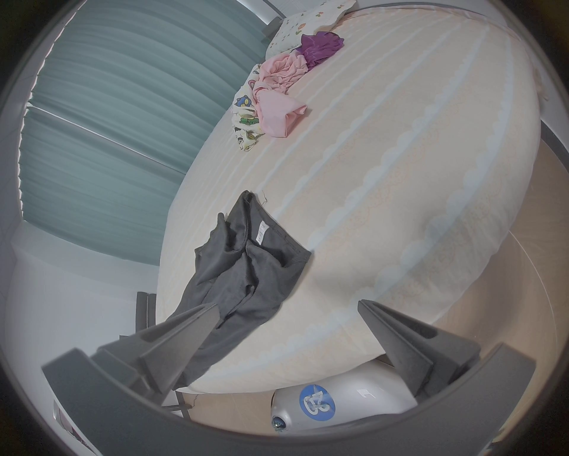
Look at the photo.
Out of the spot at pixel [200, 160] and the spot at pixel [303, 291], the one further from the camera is the spot at pixel [200, 160].
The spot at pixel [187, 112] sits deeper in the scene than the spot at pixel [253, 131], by 28.8 inches.
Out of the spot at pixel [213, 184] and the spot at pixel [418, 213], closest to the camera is the spot at pixel [418, 213].
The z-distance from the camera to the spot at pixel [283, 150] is 10.2 inches.
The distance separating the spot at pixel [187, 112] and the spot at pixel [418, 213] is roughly 68.7 inches.
